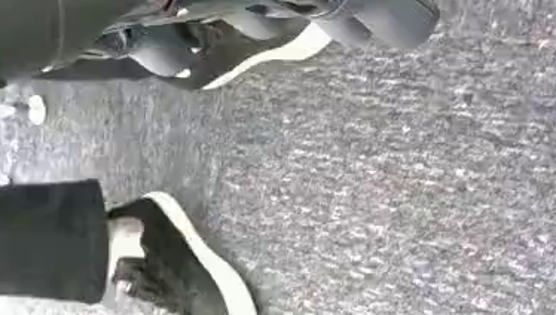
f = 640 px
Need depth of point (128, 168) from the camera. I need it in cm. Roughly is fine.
That's 97 centimeters.

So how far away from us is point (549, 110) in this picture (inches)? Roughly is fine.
Looks like 23 inches.

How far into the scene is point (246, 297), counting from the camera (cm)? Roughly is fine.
Point (246, 297) sits about 80 centimeters away.

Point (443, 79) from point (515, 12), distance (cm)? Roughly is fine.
That's roughly 9 centimeters.

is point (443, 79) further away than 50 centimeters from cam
Yes.

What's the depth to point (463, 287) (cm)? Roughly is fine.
Looks like 64 centimeters.

